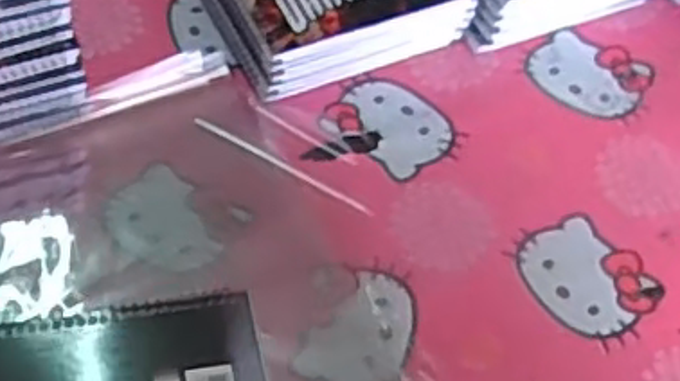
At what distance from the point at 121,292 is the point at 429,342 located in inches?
7.43

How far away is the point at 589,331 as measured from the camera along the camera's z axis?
2.117 ft

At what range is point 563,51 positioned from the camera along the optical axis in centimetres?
77.2

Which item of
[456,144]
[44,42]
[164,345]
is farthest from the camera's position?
[456,144]

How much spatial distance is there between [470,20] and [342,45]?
11.6cm

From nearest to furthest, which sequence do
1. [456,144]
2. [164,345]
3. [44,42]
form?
[164,345]
[44,42]
[456,144]

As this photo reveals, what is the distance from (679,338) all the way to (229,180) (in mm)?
295

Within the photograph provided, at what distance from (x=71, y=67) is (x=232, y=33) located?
4.96 inches

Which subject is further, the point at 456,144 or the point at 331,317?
the point at 456,144

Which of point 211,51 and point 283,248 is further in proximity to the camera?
point 211,51

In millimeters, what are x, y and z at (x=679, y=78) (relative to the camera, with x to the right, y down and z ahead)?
(244, -82, 775)

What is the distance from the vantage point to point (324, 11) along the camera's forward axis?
689 mm

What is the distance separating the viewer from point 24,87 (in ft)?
2.091

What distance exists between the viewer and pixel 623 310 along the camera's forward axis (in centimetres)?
65.7

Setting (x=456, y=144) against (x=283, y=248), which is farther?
(x=456, y=144)

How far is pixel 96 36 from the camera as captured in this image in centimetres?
71.6

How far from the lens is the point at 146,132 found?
67.3 cm

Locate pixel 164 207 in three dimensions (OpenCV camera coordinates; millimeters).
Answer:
(-113, 11, 646)

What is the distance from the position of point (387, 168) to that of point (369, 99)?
2.36 inches

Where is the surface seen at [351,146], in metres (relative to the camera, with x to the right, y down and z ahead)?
(0.007, -0.030, 0.696)

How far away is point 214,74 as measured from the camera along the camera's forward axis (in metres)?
0.710

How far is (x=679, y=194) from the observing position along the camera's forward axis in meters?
0.716

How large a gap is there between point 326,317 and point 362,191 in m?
0.096
